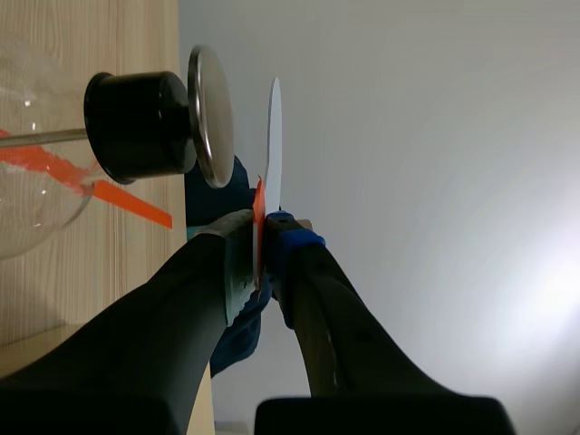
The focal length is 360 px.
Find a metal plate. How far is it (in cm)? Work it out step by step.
Pixel: (210, 117)
Opposite edges: (205, 46), (216, 187)
Size in the image = √((216 - 205)² + (187 - 46)²) = 141 px
True size ≈ 4.8 cm
Distance from the camera = focal length × true size / size in the image = 360 × 4.8 / 141 = 12.3 cm
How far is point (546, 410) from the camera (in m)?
1.956
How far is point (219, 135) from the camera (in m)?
0.133
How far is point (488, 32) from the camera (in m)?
0.904
